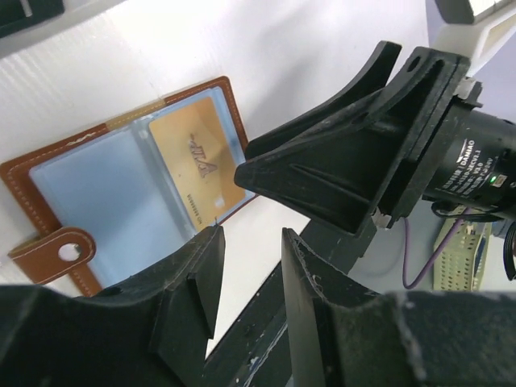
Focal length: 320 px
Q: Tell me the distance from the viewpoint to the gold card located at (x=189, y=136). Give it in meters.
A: 0.220 m.
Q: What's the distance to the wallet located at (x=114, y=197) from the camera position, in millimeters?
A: 189 mm.
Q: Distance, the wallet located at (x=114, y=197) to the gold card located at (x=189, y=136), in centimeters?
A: 6.5 cm.
